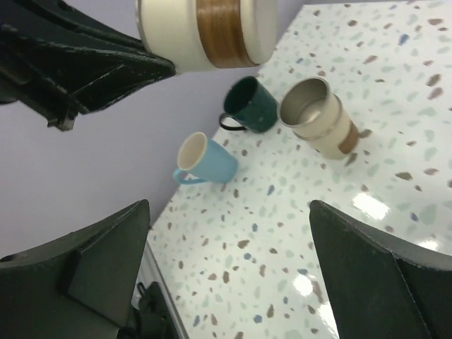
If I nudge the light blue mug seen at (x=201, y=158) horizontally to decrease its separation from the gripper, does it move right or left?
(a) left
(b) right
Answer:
(b) right
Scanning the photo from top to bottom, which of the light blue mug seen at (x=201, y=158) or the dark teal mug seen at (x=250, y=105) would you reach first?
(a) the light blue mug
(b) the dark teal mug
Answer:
(b) the dark teal mug
